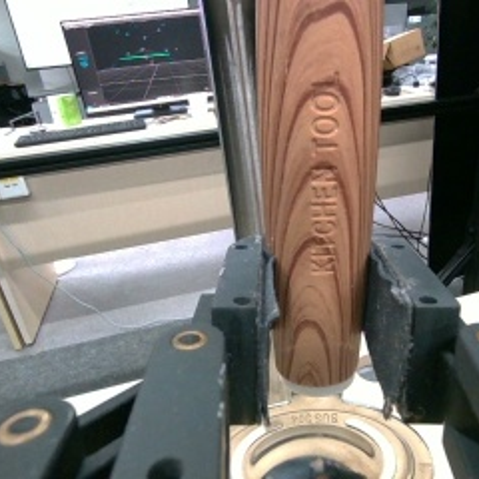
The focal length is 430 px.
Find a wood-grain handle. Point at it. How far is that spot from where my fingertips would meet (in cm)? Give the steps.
Where the fingertips would meet: at (318, 268), depth ≈ 11.4 cm
Wood-grain handle: at (318, 56), depth ≈ 8.4 cm
Ahead = object depth - fingertip depth = 8.4 - 11.4 = -3.0 cm
Right of the fingertips ≈ -0.2 cm
Down from the fingertips ≈ -4.3 cm
Distance = sqrt(ahead^2 + right^2 + down^2) = sqrt((-3.0)^2 + (-0.2)^2 + (-4.3)^2) = 5.2 cm
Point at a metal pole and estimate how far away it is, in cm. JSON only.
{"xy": [242, 124], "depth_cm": 14.2}
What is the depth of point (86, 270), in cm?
208.0
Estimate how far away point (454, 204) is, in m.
1.504
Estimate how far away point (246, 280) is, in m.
0.090
